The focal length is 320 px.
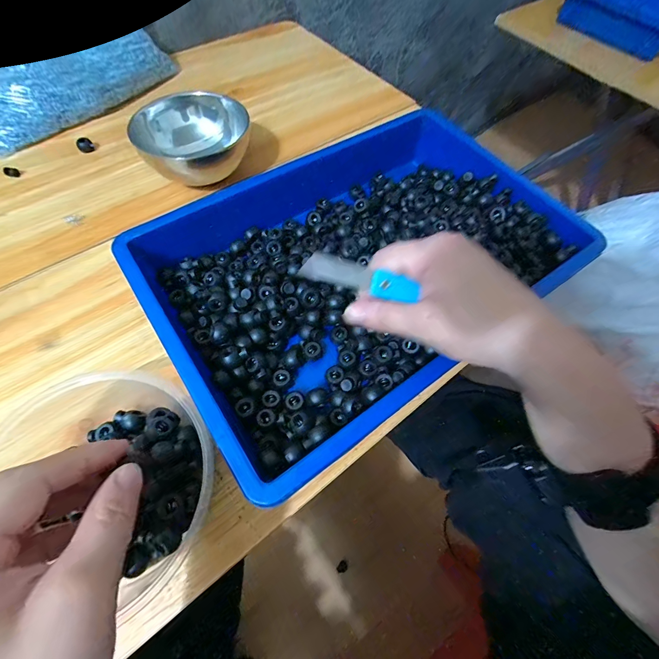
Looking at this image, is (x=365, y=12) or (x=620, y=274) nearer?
(x=620, y=274)

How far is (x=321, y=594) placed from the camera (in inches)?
25.49

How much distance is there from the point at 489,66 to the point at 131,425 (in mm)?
1200

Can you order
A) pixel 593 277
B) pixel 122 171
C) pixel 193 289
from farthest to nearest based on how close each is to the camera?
pixel 593 277 > pixel 122 171 > pixel 193 289

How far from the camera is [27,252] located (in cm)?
34.2

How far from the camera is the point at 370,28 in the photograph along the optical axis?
727 mm

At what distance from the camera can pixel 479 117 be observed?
1.215m

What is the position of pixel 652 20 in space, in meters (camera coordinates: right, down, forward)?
(0.627, -0.600, 0.630)

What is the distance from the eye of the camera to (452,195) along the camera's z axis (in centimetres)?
34.8

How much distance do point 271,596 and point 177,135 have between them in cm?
78.3

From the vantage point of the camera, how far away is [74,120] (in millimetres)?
421

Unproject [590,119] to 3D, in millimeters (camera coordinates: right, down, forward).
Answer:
(702, -566, 874)

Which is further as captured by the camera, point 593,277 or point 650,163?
point 650,163

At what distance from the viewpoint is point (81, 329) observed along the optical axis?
303 millimetres

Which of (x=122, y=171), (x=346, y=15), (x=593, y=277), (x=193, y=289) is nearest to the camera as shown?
(x=193, y=289)

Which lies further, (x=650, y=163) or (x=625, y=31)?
(x=650, y=163)

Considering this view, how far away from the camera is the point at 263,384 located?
10.35 inches

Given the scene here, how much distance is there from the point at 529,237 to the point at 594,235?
0.053 metres

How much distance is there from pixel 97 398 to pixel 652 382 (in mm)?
574

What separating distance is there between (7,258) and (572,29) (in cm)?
113.7

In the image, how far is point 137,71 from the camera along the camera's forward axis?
1.470 feet

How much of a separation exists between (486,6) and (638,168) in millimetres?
555

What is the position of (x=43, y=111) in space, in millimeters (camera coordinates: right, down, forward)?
(-354, -270, 402)
